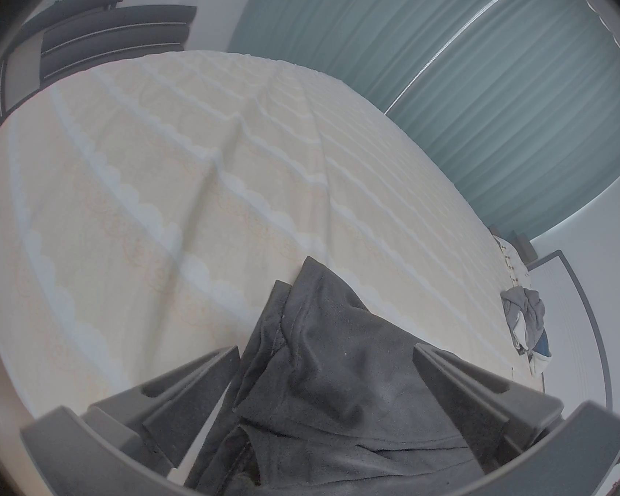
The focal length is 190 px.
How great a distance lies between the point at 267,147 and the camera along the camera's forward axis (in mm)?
207

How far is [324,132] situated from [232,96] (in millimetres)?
166

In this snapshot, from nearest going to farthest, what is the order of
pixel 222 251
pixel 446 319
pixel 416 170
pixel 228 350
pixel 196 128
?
1. pixel 228 350
2. pixel 222 251
3. pixel 196 128
4. pixel 446 319
5. pixel 416 170

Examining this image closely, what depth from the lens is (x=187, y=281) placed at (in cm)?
10.5

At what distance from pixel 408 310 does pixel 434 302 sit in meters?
0.069

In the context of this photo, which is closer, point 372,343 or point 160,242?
point 160,242

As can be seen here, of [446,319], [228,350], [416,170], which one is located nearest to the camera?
[228,350]

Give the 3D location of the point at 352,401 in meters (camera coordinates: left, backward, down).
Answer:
(-0.026, -0.099, 0.099)

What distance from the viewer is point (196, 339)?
0.302 feet

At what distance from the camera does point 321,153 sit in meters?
0.245

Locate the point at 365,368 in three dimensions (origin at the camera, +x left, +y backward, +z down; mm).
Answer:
(-40, -118, 87)

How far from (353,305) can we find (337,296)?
1.6 centimetres

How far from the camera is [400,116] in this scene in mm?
1142

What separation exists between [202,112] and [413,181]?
1.555ft

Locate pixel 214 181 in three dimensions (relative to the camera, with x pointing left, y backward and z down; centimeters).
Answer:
(8.0, -14.6, -5.5)

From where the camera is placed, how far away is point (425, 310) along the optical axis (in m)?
0.203

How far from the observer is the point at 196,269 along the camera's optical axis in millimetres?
111

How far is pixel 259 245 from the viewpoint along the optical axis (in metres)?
0.142

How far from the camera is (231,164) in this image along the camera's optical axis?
168 millimetres

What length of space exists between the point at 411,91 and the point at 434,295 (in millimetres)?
1500

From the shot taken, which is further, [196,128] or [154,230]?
[196,128]

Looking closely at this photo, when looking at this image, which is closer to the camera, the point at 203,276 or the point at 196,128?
the point at 203,276
